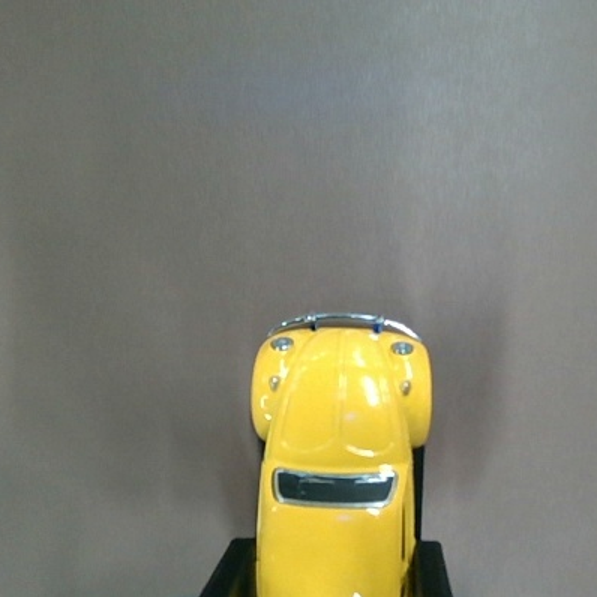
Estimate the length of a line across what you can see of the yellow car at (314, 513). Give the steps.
True size ≈ 3.8 cm
Opposite edges: (258, 513), (414, 513)
Size in the image = 414 - 258 = 156 px
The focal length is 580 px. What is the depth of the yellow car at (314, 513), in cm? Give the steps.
Depth = focal length · true size / size in the image = 580 · 3.8 / 156 = 14.1 cm
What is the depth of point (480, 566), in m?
0.175
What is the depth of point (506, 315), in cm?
17.1
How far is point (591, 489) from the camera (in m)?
0.175
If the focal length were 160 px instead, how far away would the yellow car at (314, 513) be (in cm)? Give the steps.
Depth = focal length · true size / size in the image = 160 · 3.8 / 156 = 3.9 cm
